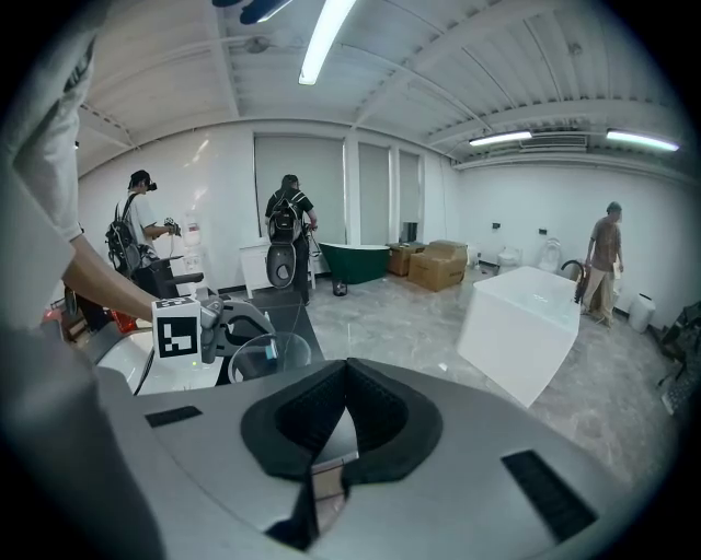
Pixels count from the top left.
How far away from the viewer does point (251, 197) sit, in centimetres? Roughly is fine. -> 215 centimetres.
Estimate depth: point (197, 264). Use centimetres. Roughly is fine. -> 167 centimetres.
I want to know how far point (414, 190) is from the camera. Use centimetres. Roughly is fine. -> 329 centimetres.
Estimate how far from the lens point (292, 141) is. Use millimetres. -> 2189 millimetres.
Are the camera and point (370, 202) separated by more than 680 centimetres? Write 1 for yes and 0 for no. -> 0
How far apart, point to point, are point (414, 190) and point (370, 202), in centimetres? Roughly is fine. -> 118 centimetres.
